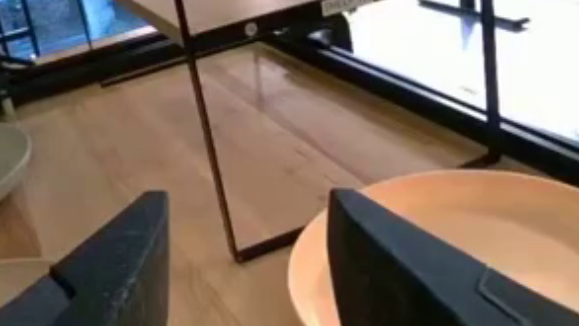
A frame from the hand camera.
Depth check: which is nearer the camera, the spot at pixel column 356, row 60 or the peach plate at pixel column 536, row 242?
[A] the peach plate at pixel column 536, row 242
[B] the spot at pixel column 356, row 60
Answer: A
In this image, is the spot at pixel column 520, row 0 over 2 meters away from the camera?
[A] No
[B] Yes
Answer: B
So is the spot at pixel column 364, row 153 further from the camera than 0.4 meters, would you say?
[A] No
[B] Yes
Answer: B
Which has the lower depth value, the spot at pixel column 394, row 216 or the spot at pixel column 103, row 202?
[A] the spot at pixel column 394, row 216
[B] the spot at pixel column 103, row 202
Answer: A
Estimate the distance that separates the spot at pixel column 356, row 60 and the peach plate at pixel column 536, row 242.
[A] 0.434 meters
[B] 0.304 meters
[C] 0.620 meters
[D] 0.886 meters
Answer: B
